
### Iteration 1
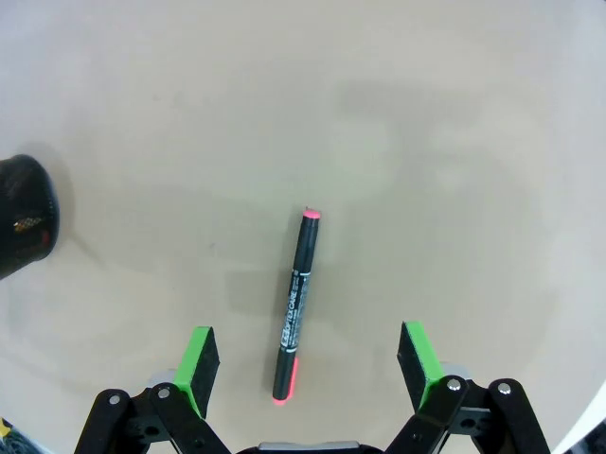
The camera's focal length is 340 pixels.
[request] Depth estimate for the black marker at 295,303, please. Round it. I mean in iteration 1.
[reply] The camera is 19 centimeters from the black marker at 295,303.

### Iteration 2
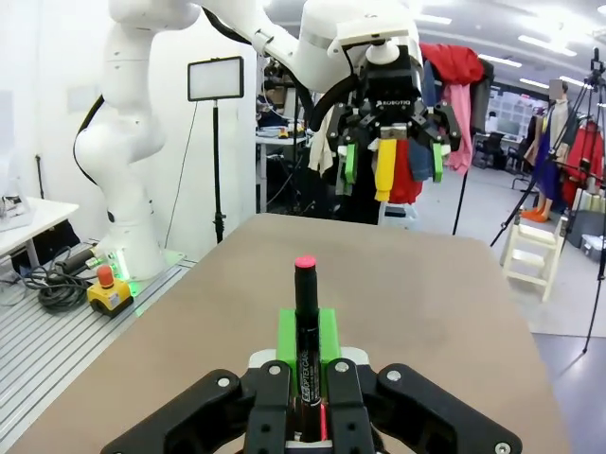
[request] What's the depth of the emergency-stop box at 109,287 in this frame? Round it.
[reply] Roughly 67 centimeters from the viewpoint.
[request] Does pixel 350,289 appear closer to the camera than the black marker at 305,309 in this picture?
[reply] no
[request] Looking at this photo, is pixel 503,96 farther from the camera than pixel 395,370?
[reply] yes
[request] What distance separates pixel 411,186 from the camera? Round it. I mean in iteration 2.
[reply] It's roughly 180 centimeters from the lens.
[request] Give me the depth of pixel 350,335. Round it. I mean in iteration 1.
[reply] Around 21 centimeters.
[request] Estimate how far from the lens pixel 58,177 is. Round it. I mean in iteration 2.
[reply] Approximately 228 centimeters.
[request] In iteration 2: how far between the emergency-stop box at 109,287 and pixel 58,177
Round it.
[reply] About 232 centimeters apart.
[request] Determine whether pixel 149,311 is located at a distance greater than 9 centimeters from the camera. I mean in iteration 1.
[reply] yes
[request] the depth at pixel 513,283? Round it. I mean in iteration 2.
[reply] 243 centimeters from the camera.
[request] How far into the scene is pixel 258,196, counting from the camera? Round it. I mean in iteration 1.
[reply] Around 19 centimeters.
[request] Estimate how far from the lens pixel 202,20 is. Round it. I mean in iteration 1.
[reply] I'd say 16 centimeters.
